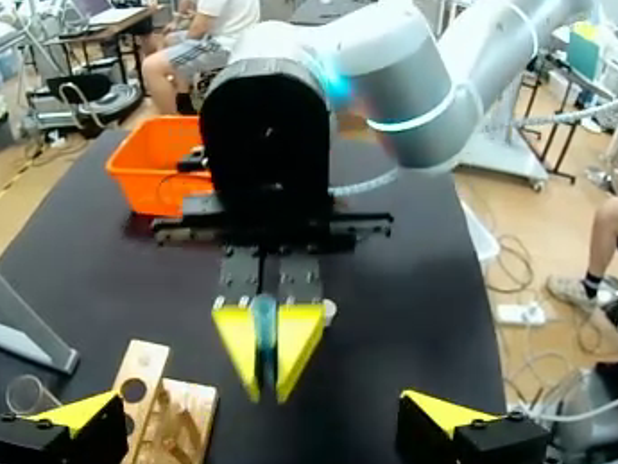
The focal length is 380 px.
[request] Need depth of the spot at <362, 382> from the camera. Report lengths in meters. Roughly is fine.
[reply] Around 0.36m.
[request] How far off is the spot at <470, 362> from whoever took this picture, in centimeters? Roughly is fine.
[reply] That's 38cm.
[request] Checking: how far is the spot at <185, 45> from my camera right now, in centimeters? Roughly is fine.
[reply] 183cm from the camera.
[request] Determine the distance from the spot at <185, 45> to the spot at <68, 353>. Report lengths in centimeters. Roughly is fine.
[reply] I'd say 193cm.
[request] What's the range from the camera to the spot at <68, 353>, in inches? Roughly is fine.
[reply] Depth: 13in.
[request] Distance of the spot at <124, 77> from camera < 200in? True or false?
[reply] True
